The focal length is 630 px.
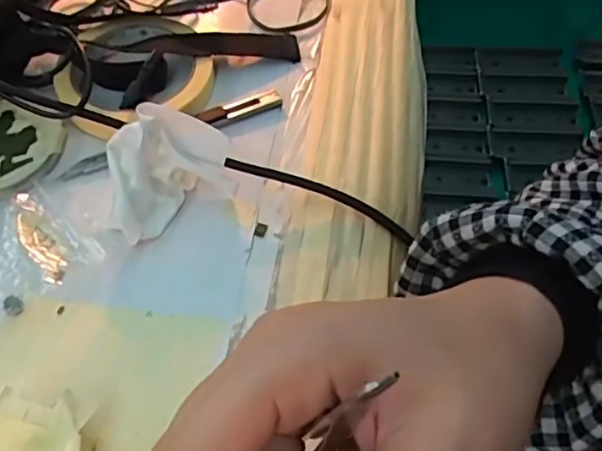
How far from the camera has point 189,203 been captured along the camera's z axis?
346 mm

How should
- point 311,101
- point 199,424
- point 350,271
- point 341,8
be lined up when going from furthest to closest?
point 341,8 > point 311,101 > point 350,271 > point 199,424

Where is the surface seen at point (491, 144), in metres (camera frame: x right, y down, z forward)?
(0.201, -0.086, 0.669)

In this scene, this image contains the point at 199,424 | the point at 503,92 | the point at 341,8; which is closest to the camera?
the point at 199,424

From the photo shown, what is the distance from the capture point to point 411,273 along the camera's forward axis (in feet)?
0.840

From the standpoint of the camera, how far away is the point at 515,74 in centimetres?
72.6

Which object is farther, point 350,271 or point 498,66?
point 498,66

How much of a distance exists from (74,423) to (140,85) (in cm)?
20.6

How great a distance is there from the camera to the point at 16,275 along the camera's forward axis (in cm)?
31.2

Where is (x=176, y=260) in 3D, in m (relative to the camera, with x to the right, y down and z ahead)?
(-0.065, 0.018, 0.327)

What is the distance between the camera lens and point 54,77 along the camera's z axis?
0.381 m

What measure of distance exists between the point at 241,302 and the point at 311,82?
15.9cm

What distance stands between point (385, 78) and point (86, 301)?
0.735 ft

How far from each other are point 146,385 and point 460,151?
1.548 feet

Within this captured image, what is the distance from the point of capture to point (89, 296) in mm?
313

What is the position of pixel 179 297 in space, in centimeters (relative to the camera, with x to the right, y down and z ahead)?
(-6.1, 3.6, 31.6)

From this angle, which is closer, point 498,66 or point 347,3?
point 347,3

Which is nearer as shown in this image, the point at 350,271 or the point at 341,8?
the point at 350,271

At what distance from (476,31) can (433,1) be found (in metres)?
0.063

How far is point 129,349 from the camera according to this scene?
0.984ft

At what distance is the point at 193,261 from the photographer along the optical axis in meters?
0.327

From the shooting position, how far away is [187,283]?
12.58 inches

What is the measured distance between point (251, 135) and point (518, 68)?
1.544ft
